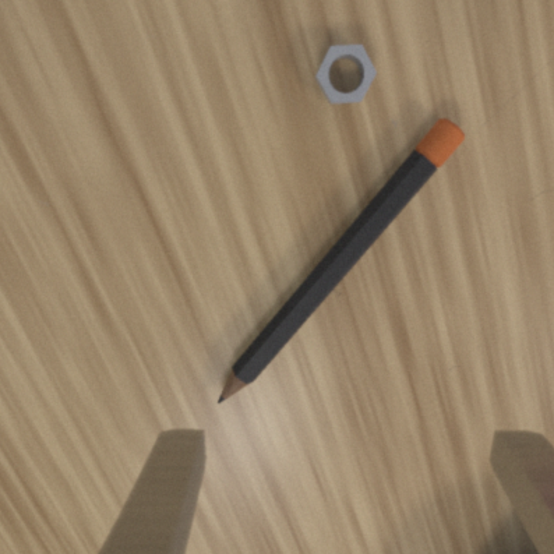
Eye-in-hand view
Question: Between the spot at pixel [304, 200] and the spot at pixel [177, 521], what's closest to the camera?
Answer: the spot at pixel [177, 521]

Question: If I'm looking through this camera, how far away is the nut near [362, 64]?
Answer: ~144 mm

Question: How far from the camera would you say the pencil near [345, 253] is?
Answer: ~160 mm

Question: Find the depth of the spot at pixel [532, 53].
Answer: ~150 mm

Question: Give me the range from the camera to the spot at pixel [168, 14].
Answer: ~148 mm

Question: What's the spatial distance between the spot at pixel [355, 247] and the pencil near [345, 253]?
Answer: ~4 mm

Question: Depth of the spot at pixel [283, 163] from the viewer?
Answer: ~161 mm

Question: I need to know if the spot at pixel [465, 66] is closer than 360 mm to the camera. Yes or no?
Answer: yes

